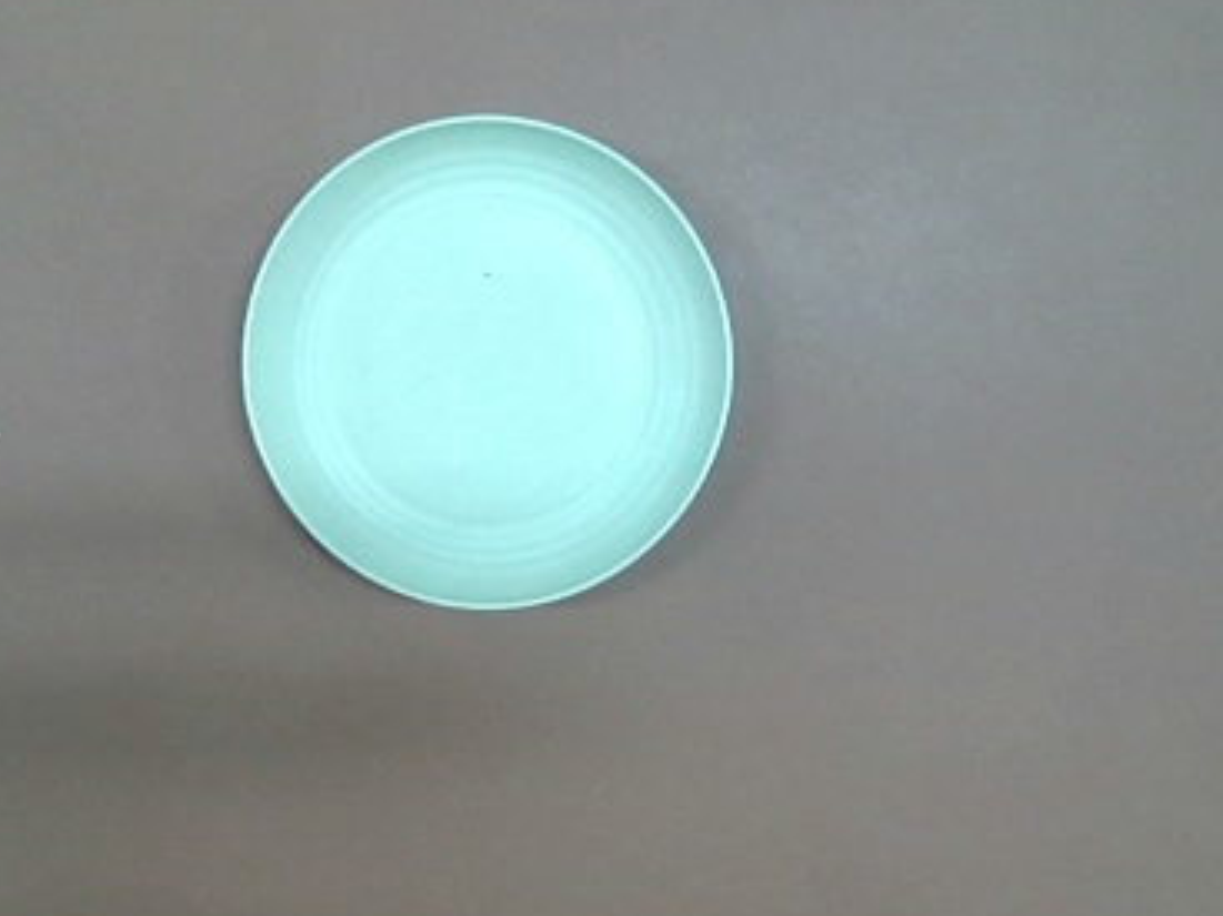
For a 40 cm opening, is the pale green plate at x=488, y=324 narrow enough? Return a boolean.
true
